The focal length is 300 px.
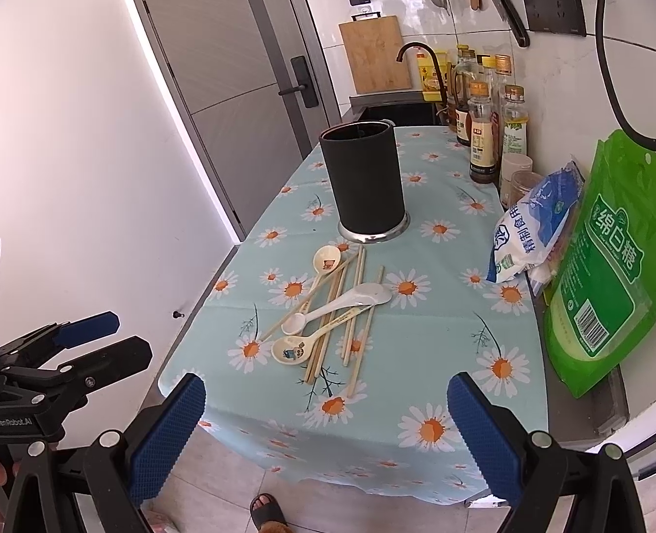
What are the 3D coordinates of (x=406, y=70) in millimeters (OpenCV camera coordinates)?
(342, -870, 1091)

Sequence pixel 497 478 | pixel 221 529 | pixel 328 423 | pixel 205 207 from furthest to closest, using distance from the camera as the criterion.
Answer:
pixel 205 207 → pixel 221 529 → pixel 328 423 → pixel 497 478

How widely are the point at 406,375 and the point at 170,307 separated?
1.68 meters

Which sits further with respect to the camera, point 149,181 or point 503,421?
point 149,181

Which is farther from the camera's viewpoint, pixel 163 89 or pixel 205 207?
pixel 205 207

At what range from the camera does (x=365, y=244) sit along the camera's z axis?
1.510 feet

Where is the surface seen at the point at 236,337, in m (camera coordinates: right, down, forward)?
(-0.122, 0.093, 0.379)

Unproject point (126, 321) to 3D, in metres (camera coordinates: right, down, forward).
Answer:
(-1.066, 0.268, 1.315)

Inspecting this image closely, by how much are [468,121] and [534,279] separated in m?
0.49

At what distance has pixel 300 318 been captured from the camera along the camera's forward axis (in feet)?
1.18

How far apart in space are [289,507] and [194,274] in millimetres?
1457

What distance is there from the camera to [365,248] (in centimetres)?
45.3

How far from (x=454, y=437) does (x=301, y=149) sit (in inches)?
61.87

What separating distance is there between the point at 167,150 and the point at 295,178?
1265 millimetres

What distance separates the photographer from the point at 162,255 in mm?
1551

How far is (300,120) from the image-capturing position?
1.44m

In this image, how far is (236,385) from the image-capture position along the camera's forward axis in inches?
12.68

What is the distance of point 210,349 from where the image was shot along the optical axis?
374mm

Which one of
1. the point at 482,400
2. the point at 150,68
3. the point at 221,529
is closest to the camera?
the point at 482,400

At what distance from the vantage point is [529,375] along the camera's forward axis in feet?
0.79

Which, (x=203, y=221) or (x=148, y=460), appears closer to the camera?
(x=148, y=460)

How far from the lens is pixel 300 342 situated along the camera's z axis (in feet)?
1.13

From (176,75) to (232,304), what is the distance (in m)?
1.63
